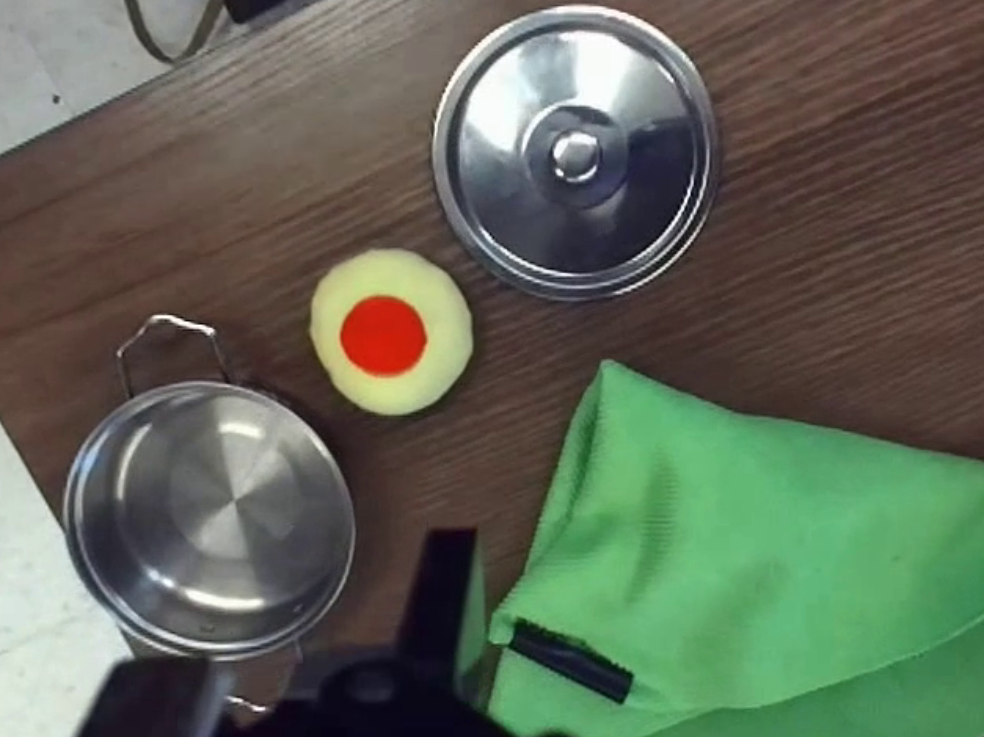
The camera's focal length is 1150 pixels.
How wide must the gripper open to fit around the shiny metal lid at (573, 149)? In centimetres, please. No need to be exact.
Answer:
Close to 10 cm.
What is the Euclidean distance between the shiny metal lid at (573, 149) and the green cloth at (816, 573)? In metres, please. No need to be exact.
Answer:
approx 0.17 m
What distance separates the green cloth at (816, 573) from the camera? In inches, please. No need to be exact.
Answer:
Around 16 in.
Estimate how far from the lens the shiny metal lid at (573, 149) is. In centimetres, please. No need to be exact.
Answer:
I'd say 38 cm.
